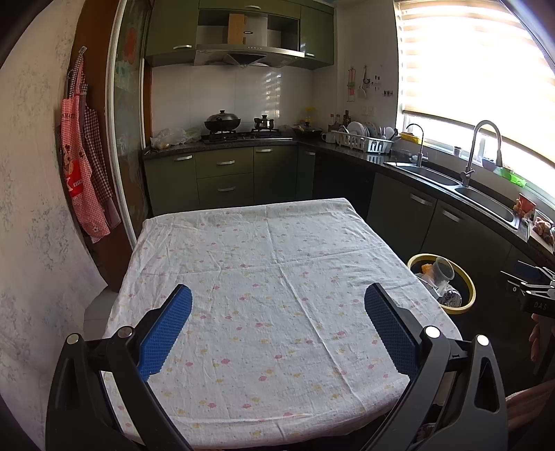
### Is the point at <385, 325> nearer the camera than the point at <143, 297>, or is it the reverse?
The point at <385, 325> is closer to the camera.

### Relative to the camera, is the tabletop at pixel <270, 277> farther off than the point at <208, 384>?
Yes.

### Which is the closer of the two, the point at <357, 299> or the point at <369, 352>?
The point at <369, 352> is closer.

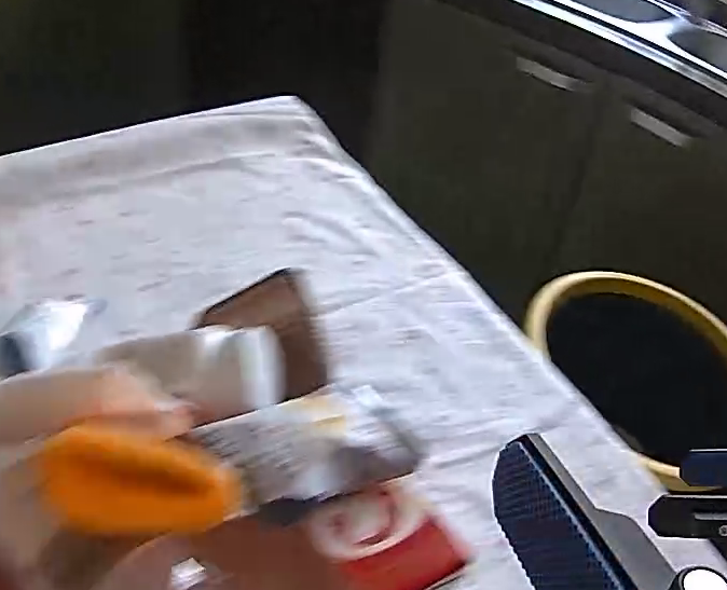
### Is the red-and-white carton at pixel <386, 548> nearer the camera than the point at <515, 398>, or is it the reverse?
The red-and-white carton at pixel <386, 548> is closer to the camera.

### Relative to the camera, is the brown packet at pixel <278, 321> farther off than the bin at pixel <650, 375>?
No.

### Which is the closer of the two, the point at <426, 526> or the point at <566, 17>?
The point at <426, 526> is closer.

